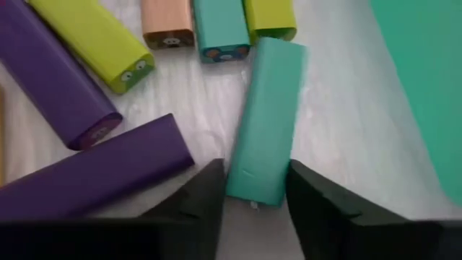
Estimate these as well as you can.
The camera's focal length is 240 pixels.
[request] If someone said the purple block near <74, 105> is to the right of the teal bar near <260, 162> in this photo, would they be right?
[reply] no
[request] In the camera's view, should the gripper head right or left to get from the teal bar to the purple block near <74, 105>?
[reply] left
